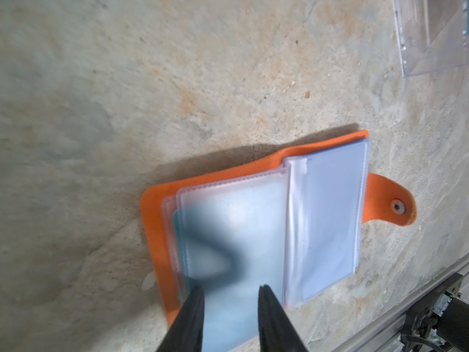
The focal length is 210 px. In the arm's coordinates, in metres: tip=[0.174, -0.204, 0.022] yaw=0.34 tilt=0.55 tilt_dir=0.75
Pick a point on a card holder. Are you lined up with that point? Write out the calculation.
Card holder: pixel (327, 211)
Going straight down, the gripper lands at: (222, 289)
Error right in the image ≈ 0.073 m
Error up in the image ≈ 0.022 m
Image right, in the arm's axes = (cos(yaw), sin(yaw)) = (cos(0.34), sin(0.34)) = (0.943, 0.333)
Image up, in the arm's axes = (-sin(yaw), cos(yaw)) = (-0.333, 0.943)
Move = error right × image right + error up × image up = 0.073 × (0.943, 0.333) + 0.022 × (-0.333, 0.943) = (0.062, 0.045) m
New position = tip + move = (0.174, -0.204) + (0.062, 0.045) = (0.236, -0.159) m
Length of the move = √(0.062² + 0.045²) = 0.077 m
Lined up (within 0.02 m)? 0.077 ≥ 0.02, so no
